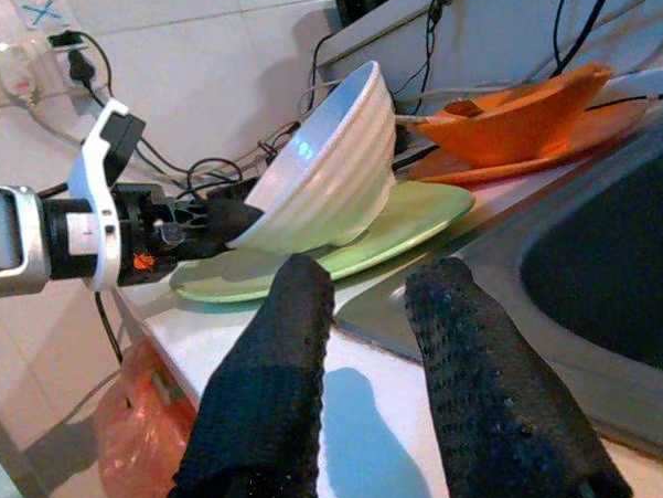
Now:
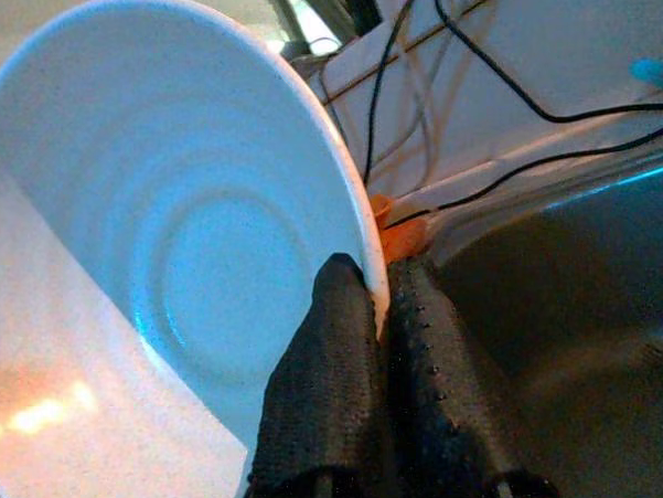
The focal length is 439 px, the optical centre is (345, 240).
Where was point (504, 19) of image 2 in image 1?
out of view
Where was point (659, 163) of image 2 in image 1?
out of view
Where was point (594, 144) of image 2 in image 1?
out of view
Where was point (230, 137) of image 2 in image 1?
out of view
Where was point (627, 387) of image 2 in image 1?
out of view
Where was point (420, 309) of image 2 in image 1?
on the gripper
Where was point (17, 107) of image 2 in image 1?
out of view
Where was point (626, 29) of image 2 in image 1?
out of view
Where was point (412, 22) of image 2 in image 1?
out of view
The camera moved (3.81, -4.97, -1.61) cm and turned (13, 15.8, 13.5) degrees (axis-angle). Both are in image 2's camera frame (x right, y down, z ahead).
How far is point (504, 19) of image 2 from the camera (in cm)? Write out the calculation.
Same point in image 1: out of view, so can't triangulate
Depth ~ 43.6 cm
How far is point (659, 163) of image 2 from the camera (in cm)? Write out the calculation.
Same point in image 1: out of view, so can't triangulate
Depth ~ 37.0 cm
